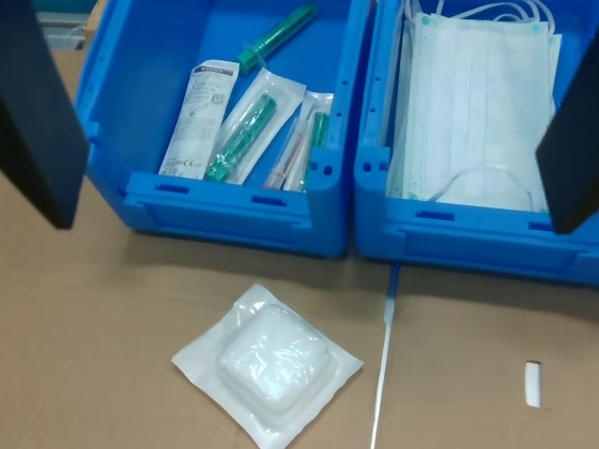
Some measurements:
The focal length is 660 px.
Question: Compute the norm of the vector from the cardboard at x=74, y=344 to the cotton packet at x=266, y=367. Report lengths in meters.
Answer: Around 0.129 meters.

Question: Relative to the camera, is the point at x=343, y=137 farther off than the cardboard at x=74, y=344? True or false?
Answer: False.

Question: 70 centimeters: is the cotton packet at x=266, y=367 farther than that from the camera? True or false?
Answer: False.

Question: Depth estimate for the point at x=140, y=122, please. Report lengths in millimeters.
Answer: Around 419 millimeters.

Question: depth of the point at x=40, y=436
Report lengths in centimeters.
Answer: Around 37.1 centimeters.

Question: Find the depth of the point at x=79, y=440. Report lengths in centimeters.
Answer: Around 36.9 centimeters.

